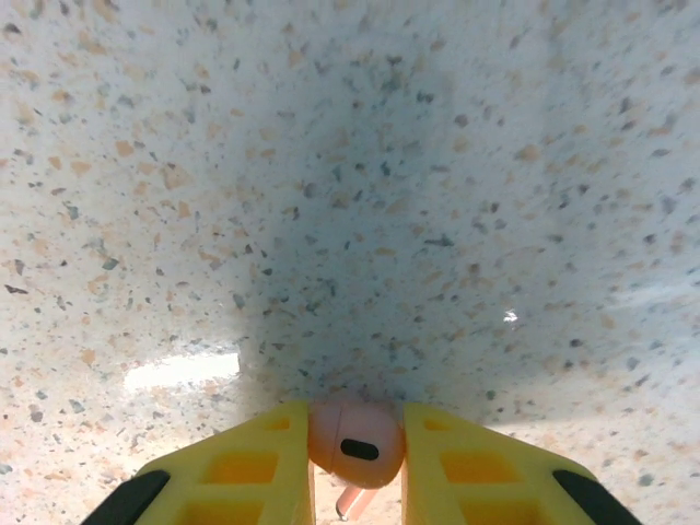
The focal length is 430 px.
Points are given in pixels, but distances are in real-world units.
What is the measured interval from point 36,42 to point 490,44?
0.08 metres

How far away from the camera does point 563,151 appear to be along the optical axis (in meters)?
0.08

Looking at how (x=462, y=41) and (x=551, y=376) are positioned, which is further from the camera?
(x=551, y=376)

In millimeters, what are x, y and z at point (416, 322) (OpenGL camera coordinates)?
(13, -11, -88)

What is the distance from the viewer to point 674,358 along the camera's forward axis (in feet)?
0.30

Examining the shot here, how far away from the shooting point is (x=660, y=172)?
3.12 inches

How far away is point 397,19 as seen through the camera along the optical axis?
7.1cm

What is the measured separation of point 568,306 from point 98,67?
99 mm

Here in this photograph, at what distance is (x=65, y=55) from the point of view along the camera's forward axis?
0.238ft

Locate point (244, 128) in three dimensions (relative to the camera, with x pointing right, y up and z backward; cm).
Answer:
(-1.9, 2.5, -7.6)

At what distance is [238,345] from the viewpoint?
90 millimetres

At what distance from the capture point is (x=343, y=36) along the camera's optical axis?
2.83 inches

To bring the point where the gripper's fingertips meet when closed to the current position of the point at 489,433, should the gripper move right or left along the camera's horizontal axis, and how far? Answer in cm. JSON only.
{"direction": "right", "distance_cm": 2.3}

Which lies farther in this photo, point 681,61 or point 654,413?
point 654,413

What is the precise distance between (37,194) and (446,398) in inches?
3.62

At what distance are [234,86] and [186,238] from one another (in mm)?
30

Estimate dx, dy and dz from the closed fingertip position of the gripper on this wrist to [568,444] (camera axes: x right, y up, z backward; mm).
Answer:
(49, -7, -5)

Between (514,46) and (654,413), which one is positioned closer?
(514,46)

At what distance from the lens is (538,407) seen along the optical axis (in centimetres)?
9.5

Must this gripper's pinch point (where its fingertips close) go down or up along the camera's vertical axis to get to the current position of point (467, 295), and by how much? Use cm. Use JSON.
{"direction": "up", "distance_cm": 2.9}

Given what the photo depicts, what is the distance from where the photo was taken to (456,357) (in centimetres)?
9.1

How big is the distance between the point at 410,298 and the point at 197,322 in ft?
0.14

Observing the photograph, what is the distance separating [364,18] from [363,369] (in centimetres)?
6.7

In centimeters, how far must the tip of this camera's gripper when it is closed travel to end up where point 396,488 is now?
2.4

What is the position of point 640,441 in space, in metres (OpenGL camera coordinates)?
(0.067, -0.040, -0.098)
